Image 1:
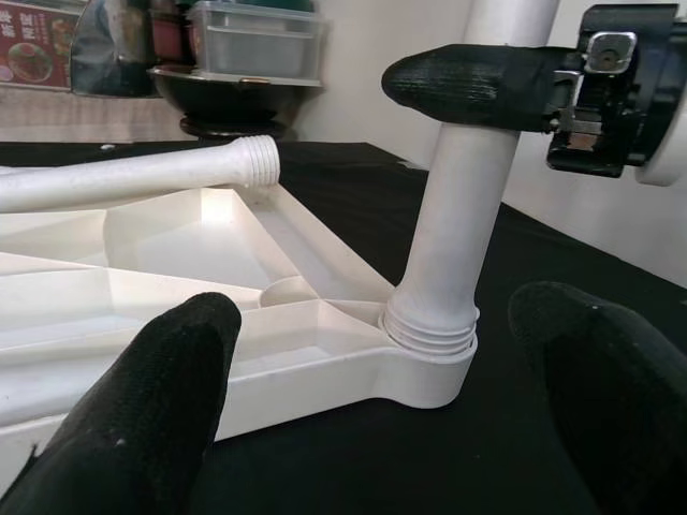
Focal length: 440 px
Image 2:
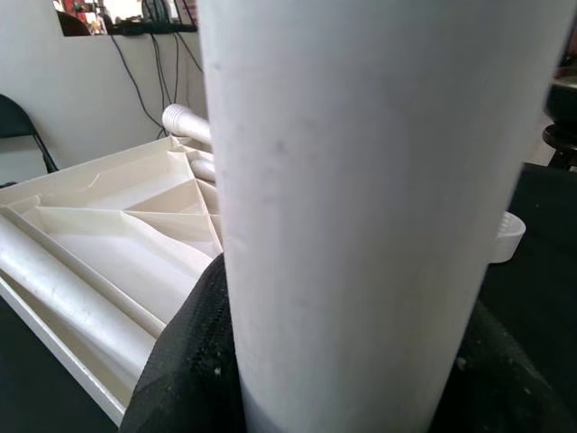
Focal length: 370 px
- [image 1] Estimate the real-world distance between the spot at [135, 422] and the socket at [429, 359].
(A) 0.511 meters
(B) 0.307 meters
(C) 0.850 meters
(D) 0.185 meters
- D
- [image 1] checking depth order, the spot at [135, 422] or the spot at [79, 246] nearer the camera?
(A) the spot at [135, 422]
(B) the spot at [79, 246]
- A
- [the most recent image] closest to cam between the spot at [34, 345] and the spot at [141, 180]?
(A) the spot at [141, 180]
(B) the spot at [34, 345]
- B
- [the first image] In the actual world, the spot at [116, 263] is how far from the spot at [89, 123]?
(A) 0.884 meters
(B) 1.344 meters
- A
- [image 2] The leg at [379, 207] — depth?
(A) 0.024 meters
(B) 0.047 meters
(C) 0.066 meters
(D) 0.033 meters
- B
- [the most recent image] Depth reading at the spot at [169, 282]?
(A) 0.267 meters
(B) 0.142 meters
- A
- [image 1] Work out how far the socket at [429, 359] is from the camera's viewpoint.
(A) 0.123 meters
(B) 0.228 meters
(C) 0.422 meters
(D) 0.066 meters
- B
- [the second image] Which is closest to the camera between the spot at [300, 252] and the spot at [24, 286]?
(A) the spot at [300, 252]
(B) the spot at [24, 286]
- A
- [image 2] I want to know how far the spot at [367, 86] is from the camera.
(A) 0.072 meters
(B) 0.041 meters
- B
